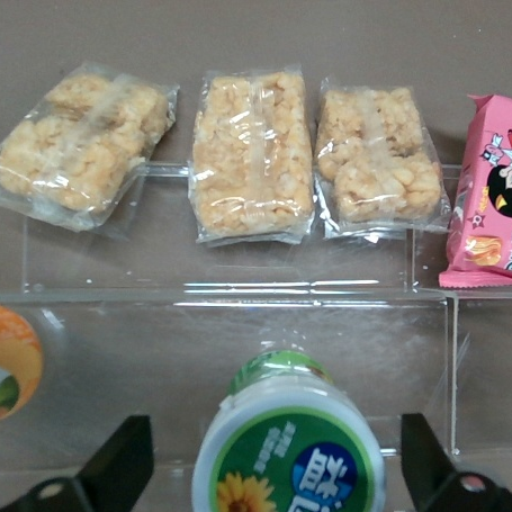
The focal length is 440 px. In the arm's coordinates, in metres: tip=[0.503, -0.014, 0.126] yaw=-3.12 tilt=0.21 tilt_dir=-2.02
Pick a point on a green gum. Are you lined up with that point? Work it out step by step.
Green gum: pixel (289, 460)
Where the gripper would land: (280, 419)
Offset right in the picture ≈ 0.001 m
Offset up in the picture ≈ -0.001 m
Picture right, in the arm's axes = (cos(yaw), sin(yaw)) = (cos(-3.12), sin(-3.12)) = (-1.000, -0.022)
Picture up, in the arm's axes = (-sin(yaw), cos(yaw)) = (0.022, -1.000)
Move = offset right × picture right + offset up × picture up = 0.001 × (-1.000, -0.022) + (-0.001) × (0.022, -1.000) = (-0.001, 0.001) m
Target = tip + move = (0.503, -0.014) + (-0.001, 0.001) = (0.502, -0.013) m
Length of the move = √((-0.001)² + 0.001²) = 0.001 m
Lined up (within 0.02 m)? 0.001 < 0.02, so yes
